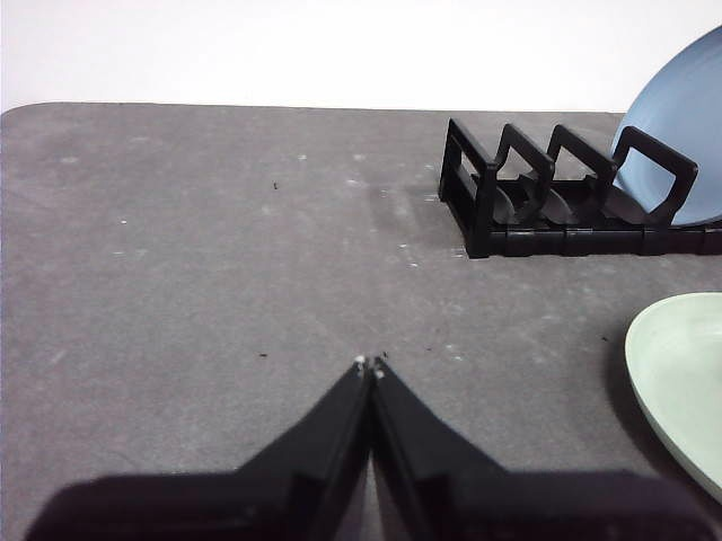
Prompt: Is the separation between the surface at 19,267 and the camera under 200 mm? Reply YES or NO.
Response: NO

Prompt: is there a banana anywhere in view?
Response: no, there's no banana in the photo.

Prompt: Taking 200 mm as the threshold, is the surface at 77,347 beyond it from the camera? Reply YES or NO.
Response: YES

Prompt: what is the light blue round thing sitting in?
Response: a black slotted rack

Prompt: Please determine whether the surface at 271,393 is closer to the camera than the rack at 542,198. Reply YES or NO.
Response: YES

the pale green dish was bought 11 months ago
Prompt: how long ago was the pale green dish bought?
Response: 11 months ago

Prompt: Range to the surface at 692,392?
Response: 296 mm

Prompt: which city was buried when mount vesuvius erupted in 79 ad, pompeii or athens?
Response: pompeii

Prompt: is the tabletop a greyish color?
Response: yes, it's grey

